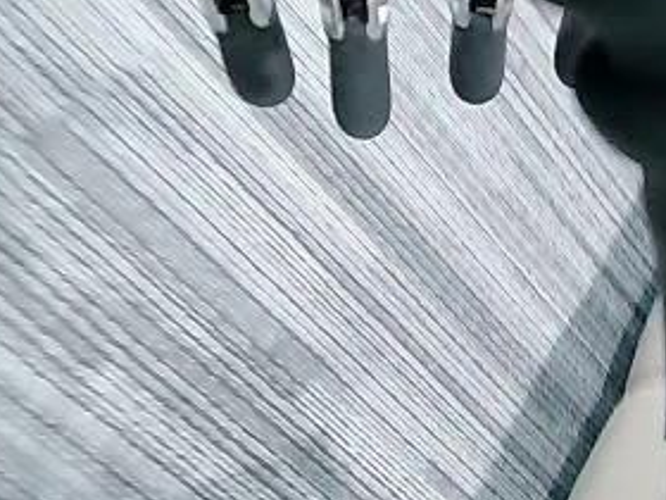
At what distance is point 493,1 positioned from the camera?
6.33 inches

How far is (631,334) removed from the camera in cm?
55.9

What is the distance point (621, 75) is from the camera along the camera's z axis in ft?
0.21

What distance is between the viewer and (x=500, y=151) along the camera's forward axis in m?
0.53
